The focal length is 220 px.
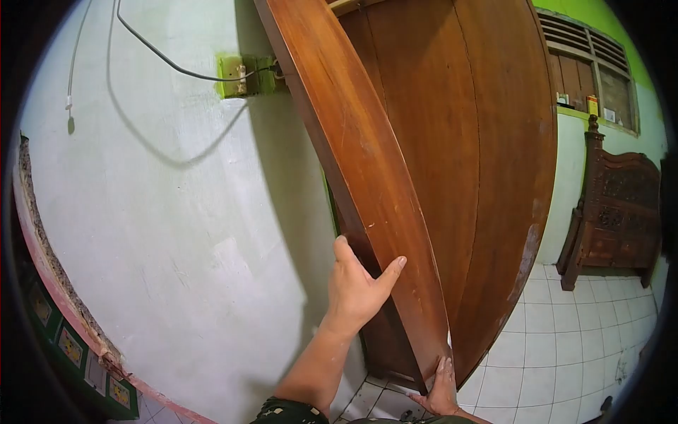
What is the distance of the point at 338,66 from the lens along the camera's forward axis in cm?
28.5

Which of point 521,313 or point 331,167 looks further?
point 521,313

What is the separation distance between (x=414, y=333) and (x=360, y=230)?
23.4 cm

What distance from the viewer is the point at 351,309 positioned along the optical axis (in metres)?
0.252

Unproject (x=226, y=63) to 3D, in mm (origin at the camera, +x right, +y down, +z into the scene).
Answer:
(-210, -259, 284)

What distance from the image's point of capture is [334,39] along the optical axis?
28.9 cm

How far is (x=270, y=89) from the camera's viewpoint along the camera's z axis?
384mm

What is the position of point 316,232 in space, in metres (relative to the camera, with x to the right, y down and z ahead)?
(-0.068, 0.062, 0.555)

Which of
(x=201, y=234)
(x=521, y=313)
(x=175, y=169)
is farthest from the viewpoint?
(x=521, y=313)

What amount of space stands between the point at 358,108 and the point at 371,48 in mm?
177

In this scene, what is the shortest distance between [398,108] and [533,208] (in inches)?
13.09

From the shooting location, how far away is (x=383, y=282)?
0.268 meters

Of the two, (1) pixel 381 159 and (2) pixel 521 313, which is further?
(2) pixel 521 313

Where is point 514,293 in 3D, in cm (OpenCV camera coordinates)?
(41.9, 20.9, 37.5)

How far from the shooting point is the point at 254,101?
14.44 inches

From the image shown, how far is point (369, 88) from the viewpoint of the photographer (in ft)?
1.076

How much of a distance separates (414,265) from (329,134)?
0.828 ft

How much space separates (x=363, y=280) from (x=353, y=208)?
9.3 centimetres

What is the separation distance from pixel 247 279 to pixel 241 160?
23.3 cm

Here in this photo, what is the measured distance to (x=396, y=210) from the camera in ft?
1.083

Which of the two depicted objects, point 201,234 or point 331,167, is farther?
point 201,234

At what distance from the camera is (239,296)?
1.219 feet

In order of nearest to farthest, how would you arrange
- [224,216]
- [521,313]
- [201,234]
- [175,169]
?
[175,169] < [201,234] < [224,216] < [521,313]
